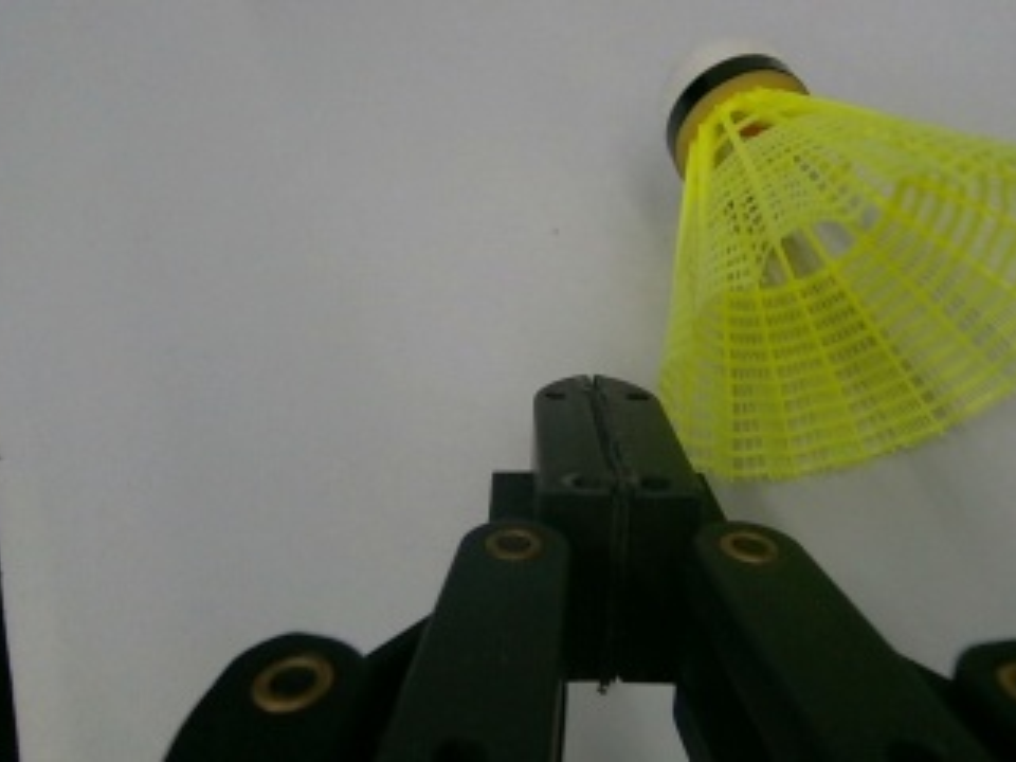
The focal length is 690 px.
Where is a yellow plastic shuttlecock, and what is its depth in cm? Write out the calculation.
Position in the image: (900, 258)
Opposite edges: (810, 471), (921, 124)
Apparent span = sqrt((921 - 810)**2 + (471 - 124)**2) = 364 px
Actual span ~ 5.8 cm
Depth = focal length * actual span / apparent span = 690 * 5.8 / 364 = 11.0 cm
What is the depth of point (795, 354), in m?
0.128
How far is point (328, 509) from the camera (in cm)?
13.3
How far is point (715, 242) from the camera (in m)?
0.105
